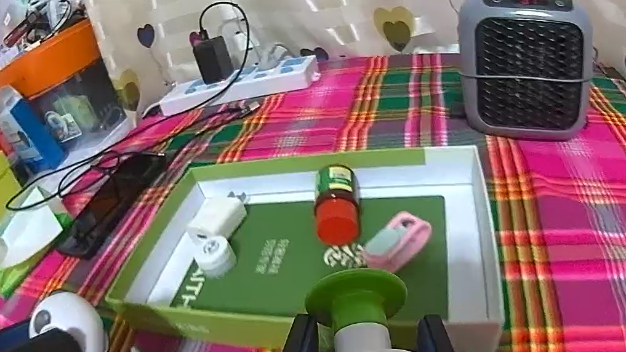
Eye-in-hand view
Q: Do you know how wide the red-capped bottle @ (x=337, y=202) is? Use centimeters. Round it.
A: Best guess: 3 cm.
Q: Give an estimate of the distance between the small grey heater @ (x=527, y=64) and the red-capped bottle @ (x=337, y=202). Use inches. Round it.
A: Looks like 8 in.
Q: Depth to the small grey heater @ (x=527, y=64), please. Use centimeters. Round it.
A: That's 27 cm.
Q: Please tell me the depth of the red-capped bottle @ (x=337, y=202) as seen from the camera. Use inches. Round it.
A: 10 in from the camera.
